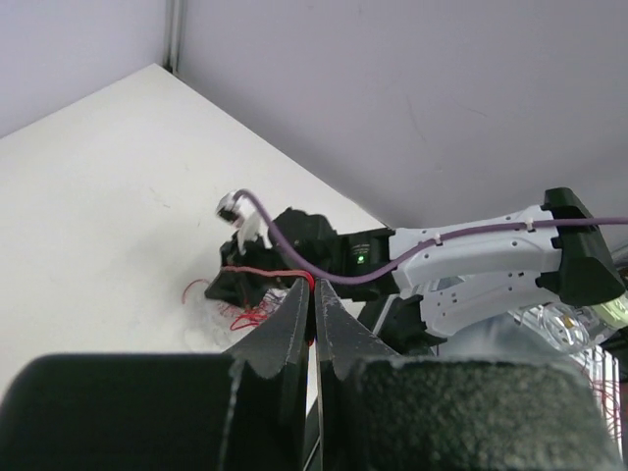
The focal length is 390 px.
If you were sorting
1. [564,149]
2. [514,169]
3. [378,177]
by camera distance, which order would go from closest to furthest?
1. [564,149]
2. [514,169]
3. [378,177]

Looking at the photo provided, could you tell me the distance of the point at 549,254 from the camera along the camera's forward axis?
1.289 feet

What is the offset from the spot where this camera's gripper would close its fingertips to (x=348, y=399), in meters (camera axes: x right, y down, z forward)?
(0.005, 0.001, -0.104)

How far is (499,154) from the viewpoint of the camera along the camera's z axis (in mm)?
720

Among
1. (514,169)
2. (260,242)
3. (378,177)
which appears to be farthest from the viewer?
(378,177)

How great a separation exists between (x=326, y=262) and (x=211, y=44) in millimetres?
663

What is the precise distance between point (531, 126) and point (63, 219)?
808 mm

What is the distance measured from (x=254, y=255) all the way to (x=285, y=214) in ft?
0.26

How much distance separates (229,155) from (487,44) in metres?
0.53

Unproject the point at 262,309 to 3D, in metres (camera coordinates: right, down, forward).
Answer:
(-0.091, 0.115, 0.651)

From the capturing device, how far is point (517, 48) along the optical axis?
1.960 feet

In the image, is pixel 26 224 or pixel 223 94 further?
pixel 223 94

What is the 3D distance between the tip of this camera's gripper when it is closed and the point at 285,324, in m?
0.05

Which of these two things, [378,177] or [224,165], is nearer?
[224,165]

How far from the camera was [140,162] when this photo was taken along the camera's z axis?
73.9 centimetres

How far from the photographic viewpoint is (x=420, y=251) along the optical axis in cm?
44.3

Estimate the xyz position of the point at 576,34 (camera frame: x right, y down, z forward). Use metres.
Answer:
(0.378, -0.301, 0.554)

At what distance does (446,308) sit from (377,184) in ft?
1.35

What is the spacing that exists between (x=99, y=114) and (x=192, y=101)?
0.653ft

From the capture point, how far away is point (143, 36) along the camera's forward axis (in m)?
0.81

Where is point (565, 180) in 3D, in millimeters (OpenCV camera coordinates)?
(455, -112, 696)

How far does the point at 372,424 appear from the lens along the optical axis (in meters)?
0.04

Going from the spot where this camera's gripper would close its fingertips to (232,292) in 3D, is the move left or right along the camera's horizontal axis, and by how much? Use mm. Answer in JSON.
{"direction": "left", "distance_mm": 120}

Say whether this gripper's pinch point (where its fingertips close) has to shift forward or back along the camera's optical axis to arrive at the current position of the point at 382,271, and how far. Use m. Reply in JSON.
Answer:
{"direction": "forward", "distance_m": 0.292}

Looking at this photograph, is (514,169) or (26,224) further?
(514,169)

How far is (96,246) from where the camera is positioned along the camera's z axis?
2.054 ft

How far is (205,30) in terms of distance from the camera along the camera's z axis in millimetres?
836
